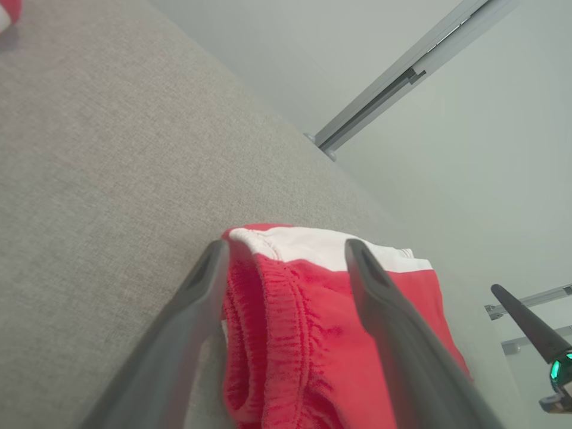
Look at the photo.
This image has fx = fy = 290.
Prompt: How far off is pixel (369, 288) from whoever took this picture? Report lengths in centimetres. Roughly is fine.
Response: 8

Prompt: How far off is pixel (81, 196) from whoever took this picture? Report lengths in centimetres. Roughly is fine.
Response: 15

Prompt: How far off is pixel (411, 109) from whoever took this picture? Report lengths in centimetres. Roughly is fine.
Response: 65

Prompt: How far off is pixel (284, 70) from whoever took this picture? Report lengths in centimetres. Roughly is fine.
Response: 62

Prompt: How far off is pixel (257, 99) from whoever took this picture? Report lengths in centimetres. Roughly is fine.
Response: 35

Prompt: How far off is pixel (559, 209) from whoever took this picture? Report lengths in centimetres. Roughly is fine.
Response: 77

